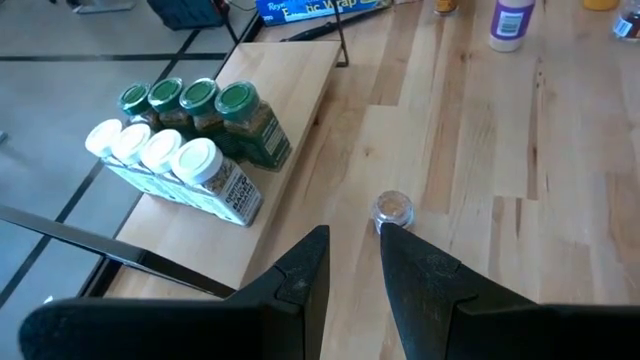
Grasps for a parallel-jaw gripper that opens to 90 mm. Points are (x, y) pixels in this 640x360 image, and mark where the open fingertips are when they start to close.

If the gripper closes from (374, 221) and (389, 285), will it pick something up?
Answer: No

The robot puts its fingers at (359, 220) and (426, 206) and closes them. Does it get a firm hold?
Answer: Yes

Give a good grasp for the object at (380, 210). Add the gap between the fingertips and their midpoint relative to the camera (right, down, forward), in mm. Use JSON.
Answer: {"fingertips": [[391, 249], [395, 186]], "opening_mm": 75, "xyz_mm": [76, 36, 346]}

